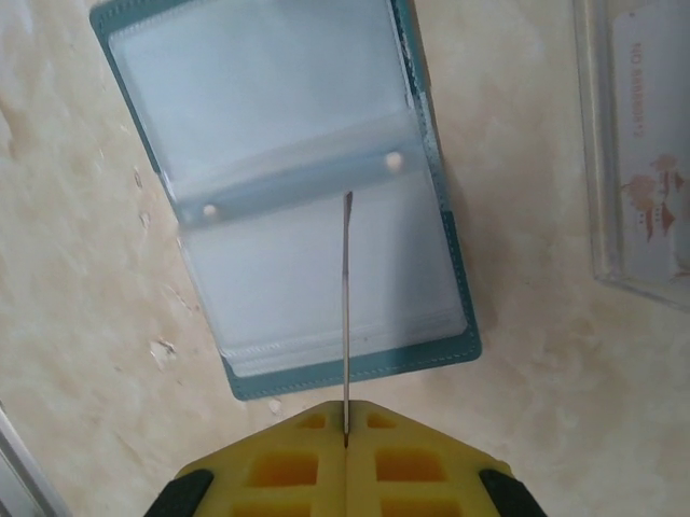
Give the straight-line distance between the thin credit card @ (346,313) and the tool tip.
Roughly 69mm
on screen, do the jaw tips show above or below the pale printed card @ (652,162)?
Below
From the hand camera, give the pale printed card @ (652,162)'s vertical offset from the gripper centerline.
Up 41mm
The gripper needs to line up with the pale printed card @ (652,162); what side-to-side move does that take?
Right 105mm
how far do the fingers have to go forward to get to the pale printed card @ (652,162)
Roughly 76mm
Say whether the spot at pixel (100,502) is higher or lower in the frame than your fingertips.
Lower
